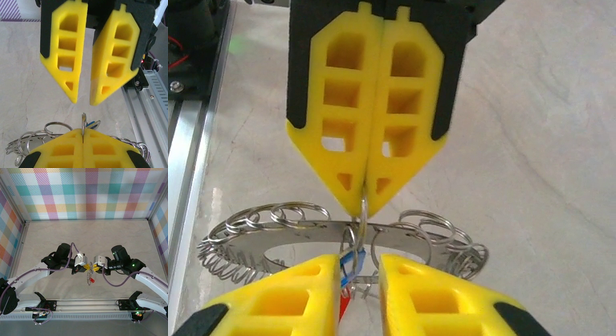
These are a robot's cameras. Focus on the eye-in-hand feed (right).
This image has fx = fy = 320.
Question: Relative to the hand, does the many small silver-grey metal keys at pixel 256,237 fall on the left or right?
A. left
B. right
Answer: A.

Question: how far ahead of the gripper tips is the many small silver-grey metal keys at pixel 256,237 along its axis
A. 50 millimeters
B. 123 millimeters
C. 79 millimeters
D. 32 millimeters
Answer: D.

